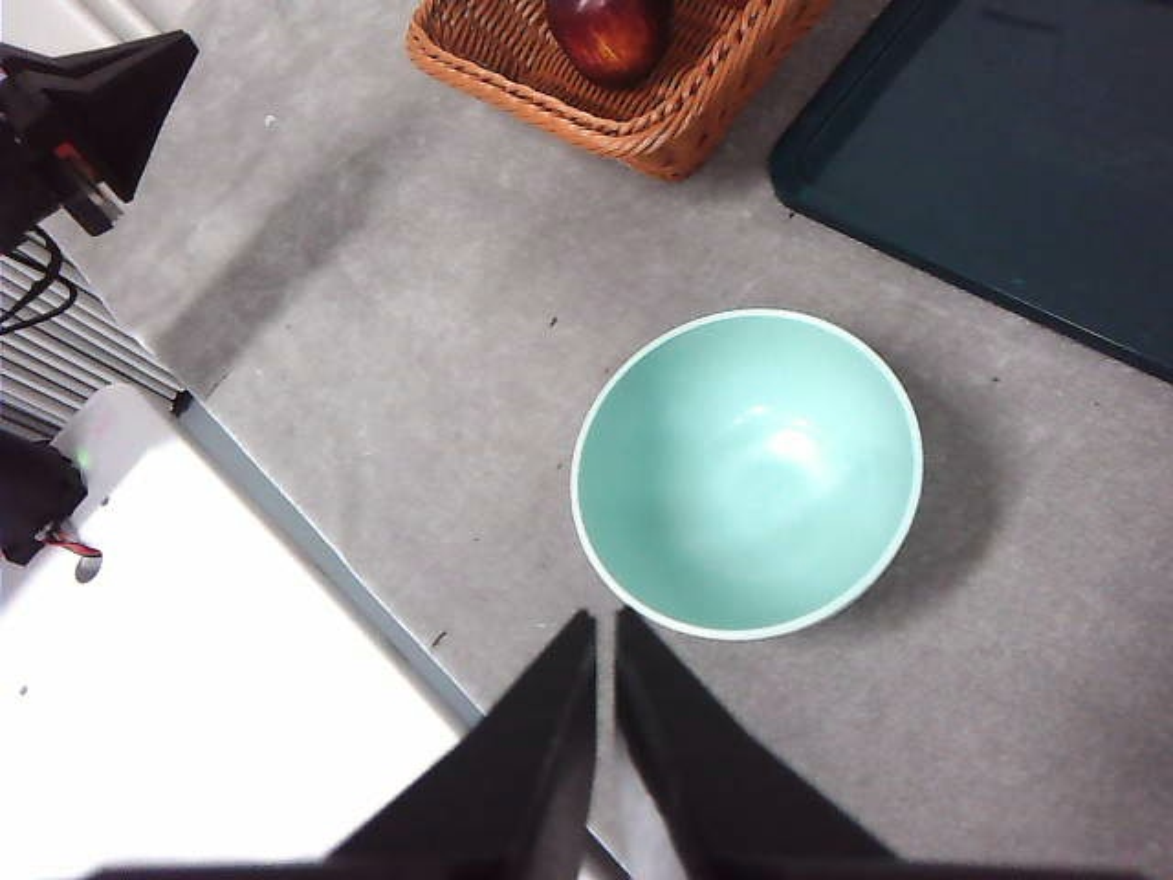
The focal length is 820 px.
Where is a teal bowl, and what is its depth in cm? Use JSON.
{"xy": [746, 473], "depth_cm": 33.6}
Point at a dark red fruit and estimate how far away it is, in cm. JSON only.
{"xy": [605, 33], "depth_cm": 39.7}
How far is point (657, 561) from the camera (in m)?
0.312
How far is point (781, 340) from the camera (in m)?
0.308
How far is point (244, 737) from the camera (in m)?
0.374
